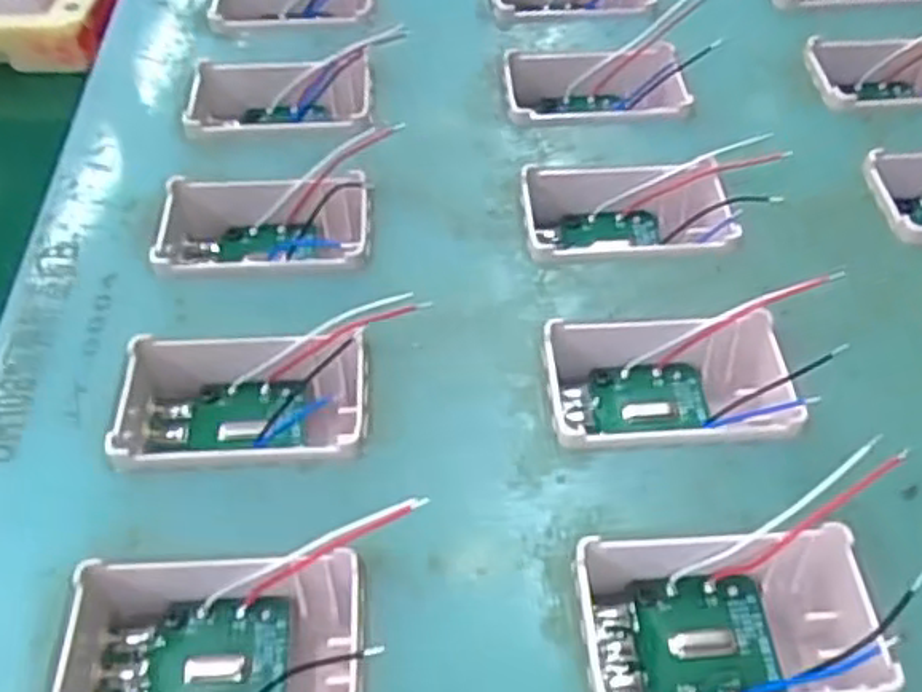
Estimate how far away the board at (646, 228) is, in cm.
13.8
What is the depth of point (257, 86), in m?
0.15
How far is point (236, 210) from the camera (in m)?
0.13
